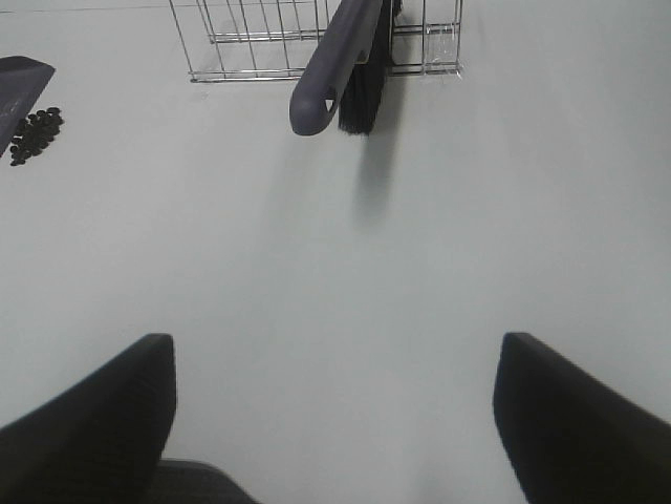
[request] Can you tell me which is farther away, point [314, 434] or point [273, 133]?
[reply] point [273, 133]
[request] Distance of point [7, 213] from the lens?
[reply] 47.8 centimeters
[request] the depth at point [596, 121]?
[reply] 49.4 centimeters
